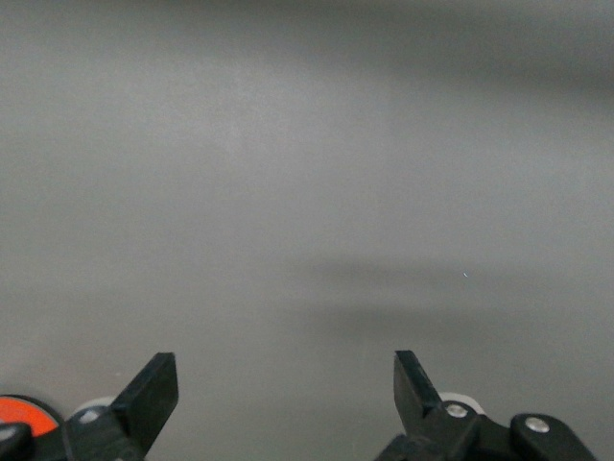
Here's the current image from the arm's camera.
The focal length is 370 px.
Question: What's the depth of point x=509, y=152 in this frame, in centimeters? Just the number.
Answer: 52.2

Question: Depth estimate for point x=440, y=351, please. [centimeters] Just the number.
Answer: 56.7

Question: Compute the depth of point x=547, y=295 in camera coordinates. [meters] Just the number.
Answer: 0.555

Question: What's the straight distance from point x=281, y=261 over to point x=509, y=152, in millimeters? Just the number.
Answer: 360

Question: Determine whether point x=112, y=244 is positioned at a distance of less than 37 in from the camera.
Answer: Yes.

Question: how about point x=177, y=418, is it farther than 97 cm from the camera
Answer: No.

